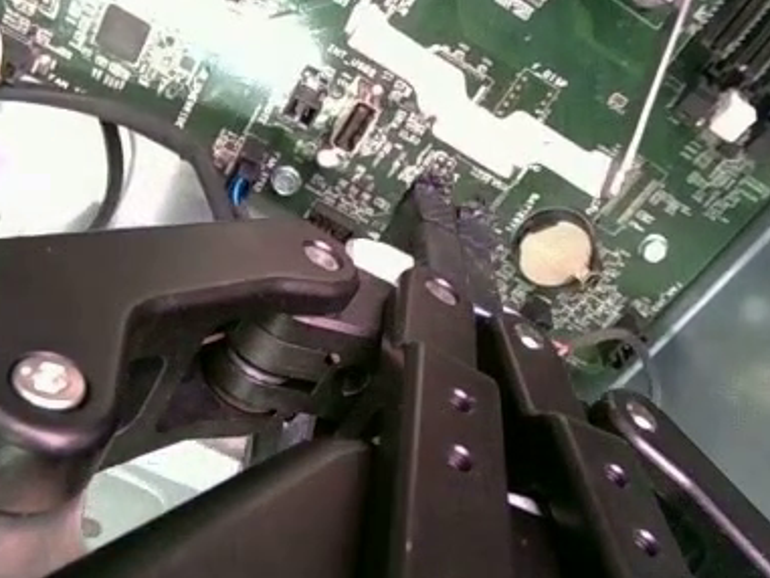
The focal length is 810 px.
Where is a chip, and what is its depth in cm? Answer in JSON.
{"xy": [120, 35], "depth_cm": 19.2}
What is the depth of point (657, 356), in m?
0.226
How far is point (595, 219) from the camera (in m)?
0.215
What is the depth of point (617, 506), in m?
0.088
